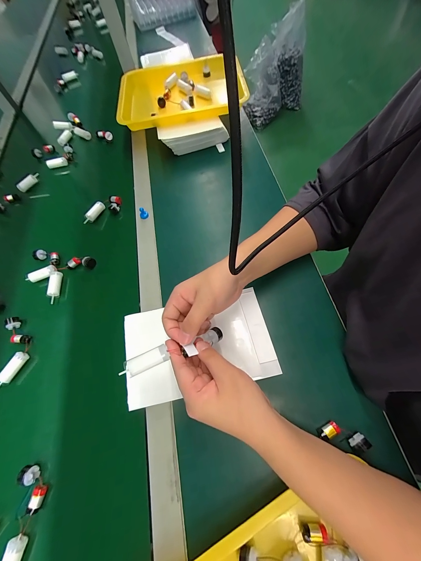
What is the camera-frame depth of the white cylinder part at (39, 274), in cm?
45.6
